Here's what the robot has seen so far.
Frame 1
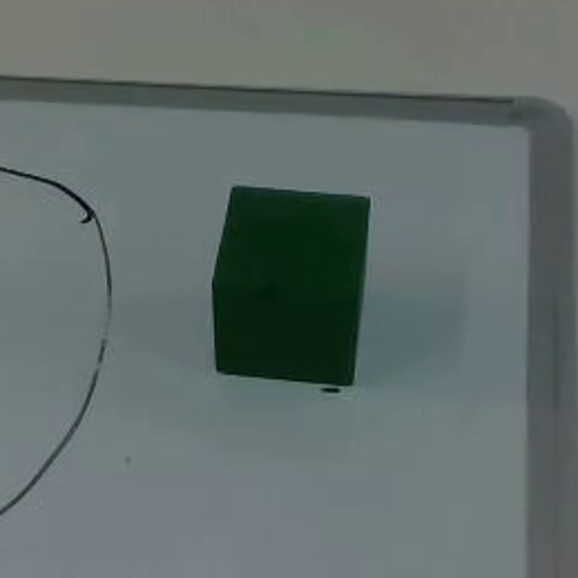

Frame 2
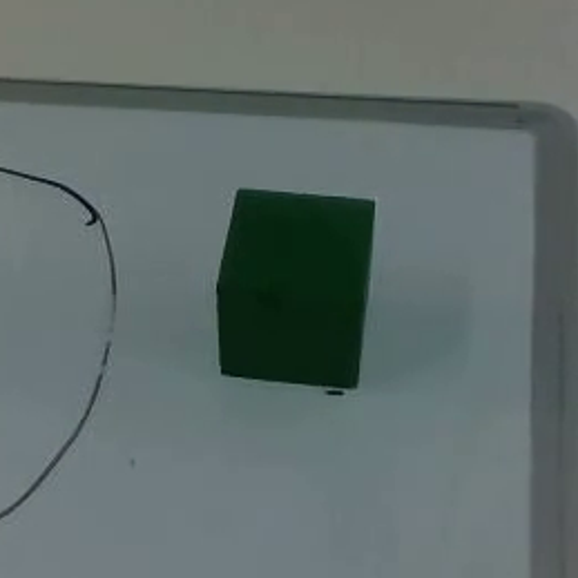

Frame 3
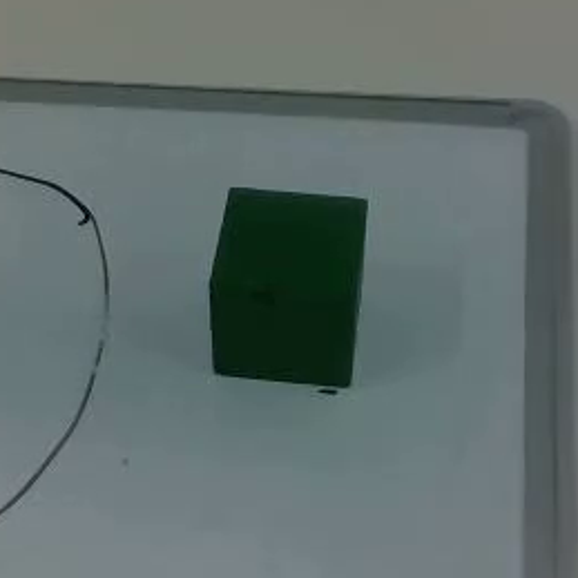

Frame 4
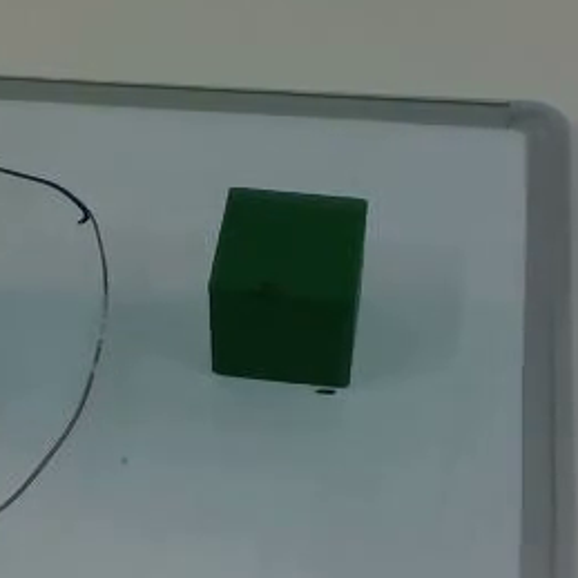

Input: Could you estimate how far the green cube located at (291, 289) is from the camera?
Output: 45.0 cm
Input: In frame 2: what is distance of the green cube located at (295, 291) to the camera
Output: 45.1 cm
